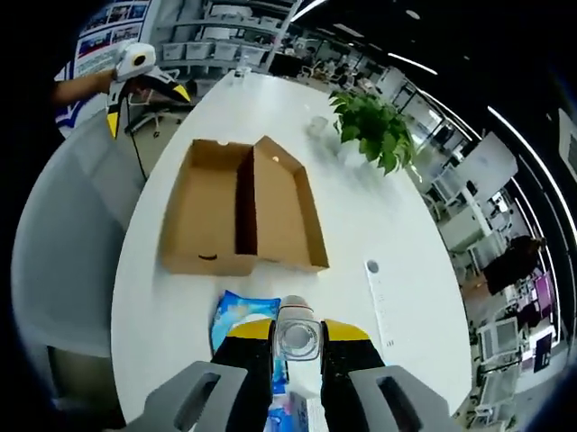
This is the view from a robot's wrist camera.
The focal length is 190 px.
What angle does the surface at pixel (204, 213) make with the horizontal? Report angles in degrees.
0 degrees
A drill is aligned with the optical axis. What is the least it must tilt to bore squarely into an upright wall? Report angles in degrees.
48 degrees
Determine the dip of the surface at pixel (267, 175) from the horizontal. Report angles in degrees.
31 degrees
